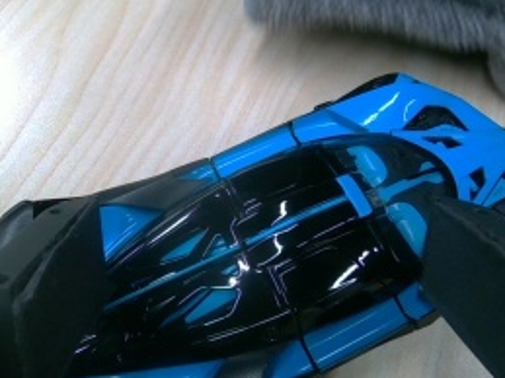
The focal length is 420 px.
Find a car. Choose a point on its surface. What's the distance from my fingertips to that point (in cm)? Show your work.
Where the fingertips would meet: at (258, 223), depth ~ 11.4 cm
Car: at (260, 242), depth ~ 9.0 cm
Ahead = object depth - fingertip depth = 9.0 - 11.4 = -2.4 cm
Right of the fingertips ~ -0.2 cm
Down from the fingertips ~ 0.3 cm
Distance = sqrt(ahead**2 + right**2 + down**2) = sqrt((-2.4)**2 + (-0.2)**2 + 0.3**2) = 2.4 cm
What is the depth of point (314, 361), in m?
0.087
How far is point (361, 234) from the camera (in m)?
0.091
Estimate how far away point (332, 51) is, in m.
0.166
